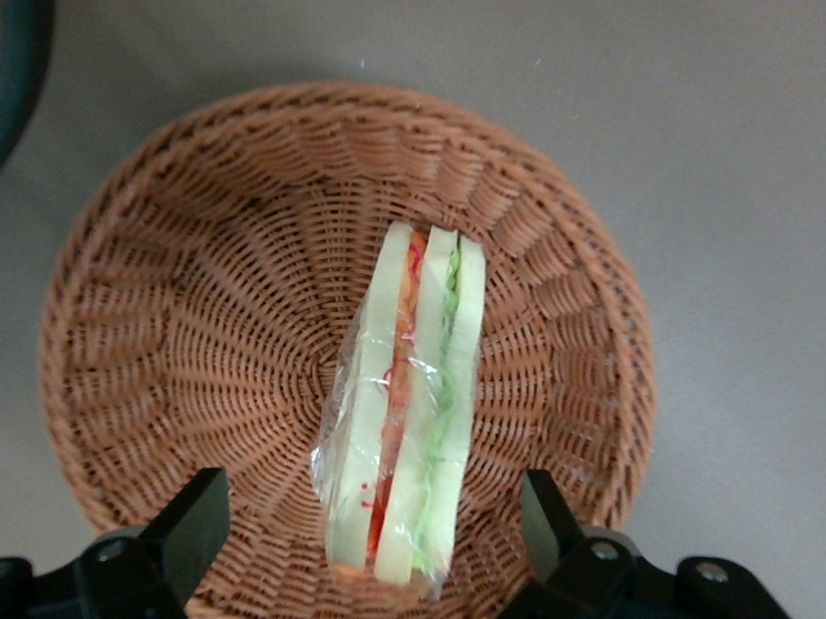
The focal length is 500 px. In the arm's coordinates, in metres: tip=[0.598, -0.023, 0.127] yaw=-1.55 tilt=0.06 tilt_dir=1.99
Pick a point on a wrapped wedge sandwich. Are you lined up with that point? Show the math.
Wrapped wedge sandwich: pixel (403, 413)
Where the gripper would land: (388, 438)
Gap right in the picture ≈ 0.005 m
Gap up in the picture ≈ 0.008 m
Picture right, in the arm's axes = (cos(yaw), sin(yaw)) = (cos(-1.55), sin(-1.55)) = (0.021, -1.000)
Picture up, in the arm's axes = (-sin(yaw), cos(yaw)) = (1.000, 0.021)
Move = gap right * picture right + gap up * picture up = 0.005 * (0.021, -1.000) + 0.008 * (1.000, 0.021) = (0.008, -0.005) m
New position = tip + move = (0.598, -0.023) + (0.008, -0.005) = (0.606, -0.028) m
Distance to move = sqrt(0.008^2 + (-0.005)^2) = 0.009 m
Lined up (within 0.02 m)? 0.009 < 0.02, so yes
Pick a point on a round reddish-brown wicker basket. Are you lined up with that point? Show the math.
Round reddish-brown wicker basket: pixel (182, 324)
Where the gripper would land: (388, 438)
Gap right in the picture ≈ -0.123 m
Gap up in the picture ≈ 0.028 m
Picture right, in the arm's axes = (cos(yaw), sin(yaw)) = (cos(-1.55), sin(-1.55)) = (0.021, -1.000)
Picture up, in the arm's axes = (-sin(yaw), cos(yaw)) = (1.000, 0.021)
Move = gap right * picture right + gap up * picture up = -0.123 * (0.021, -1.000) + 0.028 * (1.000, 0.021) = (0.025, 0.124) m
New position = tip + move = (0.598, -0.023) + (0.025, 0.124) = (0.623, 0.101) m
Distance to move = sqrt(0.025^2 + 0.124^2) = 0.126 m
Lined up (within 0.02 m)? 0.126 >= 0.02, so no
